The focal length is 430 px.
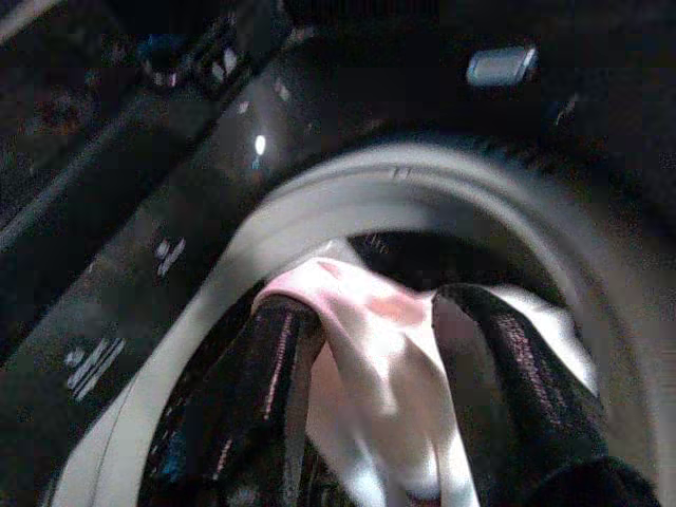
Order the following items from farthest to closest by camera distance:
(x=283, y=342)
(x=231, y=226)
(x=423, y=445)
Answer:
1. (x=231, y=226)
2. (x=423, y=445)
3. (x=283, y=342)

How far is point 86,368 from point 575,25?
38.8 cm

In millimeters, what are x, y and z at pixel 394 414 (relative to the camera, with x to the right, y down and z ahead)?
(13, 40, 106)

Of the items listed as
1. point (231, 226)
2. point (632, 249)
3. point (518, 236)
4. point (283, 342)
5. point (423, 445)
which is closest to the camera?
point (283, 342)

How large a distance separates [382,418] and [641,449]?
16.2cm

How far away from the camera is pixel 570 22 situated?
22.5 cm

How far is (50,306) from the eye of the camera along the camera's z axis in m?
0.285

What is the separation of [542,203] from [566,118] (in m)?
0.054

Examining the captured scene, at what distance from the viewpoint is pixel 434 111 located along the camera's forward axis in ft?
1.006

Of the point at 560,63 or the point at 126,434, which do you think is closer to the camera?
the point at 560,63

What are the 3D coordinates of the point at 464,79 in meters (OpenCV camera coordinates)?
(0.080, -0.113, 0.279)

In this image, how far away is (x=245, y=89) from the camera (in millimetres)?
326

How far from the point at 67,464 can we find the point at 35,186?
22.4 cm

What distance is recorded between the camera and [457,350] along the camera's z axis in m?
0.090

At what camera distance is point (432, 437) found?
103mm

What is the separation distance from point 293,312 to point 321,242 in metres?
0.363

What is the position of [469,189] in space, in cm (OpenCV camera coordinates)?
(9.5, -4.8, 32.1)

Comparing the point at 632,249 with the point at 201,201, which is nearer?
the point at 632,249

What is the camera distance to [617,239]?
9.28 inches

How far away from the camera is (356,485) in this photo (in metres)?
0.113

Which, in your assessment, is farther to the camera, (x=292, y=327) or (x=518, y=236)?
(x=518, y=236)

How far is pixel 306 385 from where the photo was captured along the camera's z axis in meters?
0.082

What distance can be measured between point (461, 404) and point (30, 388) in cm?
31.8
